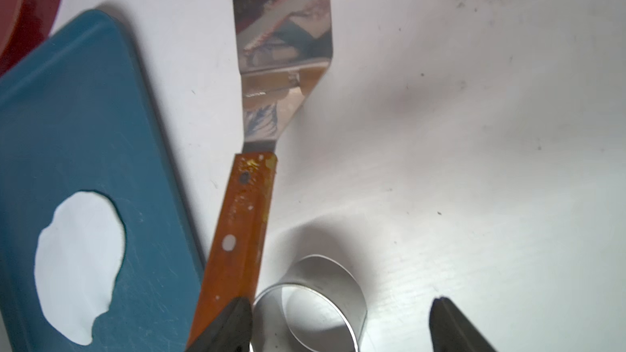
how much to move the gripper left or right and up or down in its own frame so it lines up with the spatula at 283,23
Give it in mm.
The sideways and vertical offset from the gripper's axis to the spatula at 283,23 is 40 mm to the left and 82 mm up.

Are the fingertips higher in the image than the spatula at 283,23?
No.

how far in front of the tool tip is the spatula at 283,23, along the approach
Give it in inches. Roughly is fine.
To be level with the spatula at 283,23, the gripper must still advance 5 in.

